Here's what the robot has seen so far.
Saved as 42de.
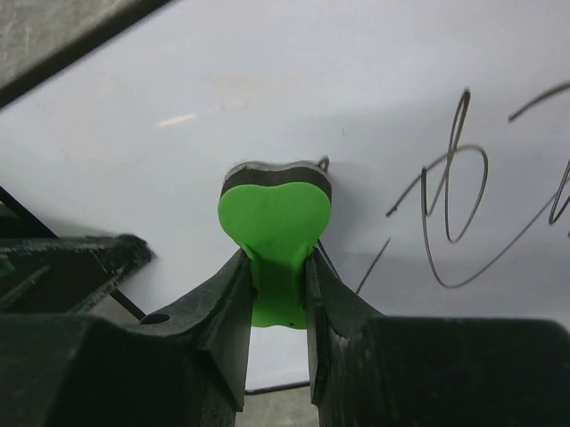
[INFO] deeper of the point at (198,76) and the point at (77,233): The point at (77,233)
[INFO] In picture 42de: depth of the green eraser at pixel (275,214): 0.114 metres
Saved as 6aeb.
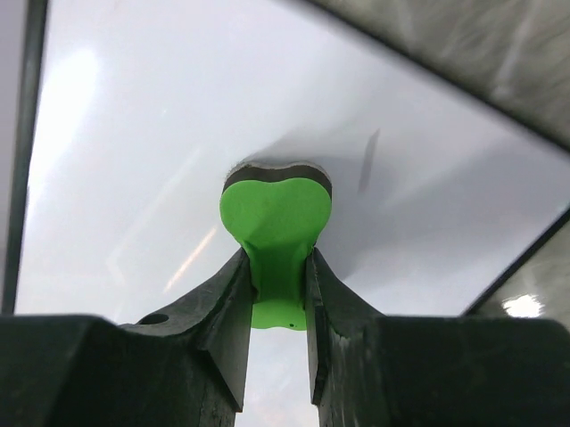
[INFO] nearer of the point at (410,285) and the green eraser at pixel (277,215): The green eraser at pixel (277,215)
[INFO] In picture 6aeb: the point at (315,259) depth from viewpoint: 0.127 metres
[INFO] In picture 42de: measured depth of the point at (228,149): 0.113 metres
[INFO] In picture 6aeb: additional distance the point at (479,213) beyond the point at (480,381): 0.117 metres
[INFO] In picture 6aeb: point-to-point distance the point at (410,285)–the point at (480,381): 0.140 metres
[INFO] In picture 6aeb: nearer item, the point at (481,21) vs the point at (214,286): The point at (214,286)
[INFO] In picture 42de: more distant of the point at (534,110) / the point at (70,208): The point at (70,208)
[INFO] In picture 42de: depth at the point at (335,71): 0.093 metres
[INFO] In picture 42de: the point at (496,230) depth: 0.125 metres
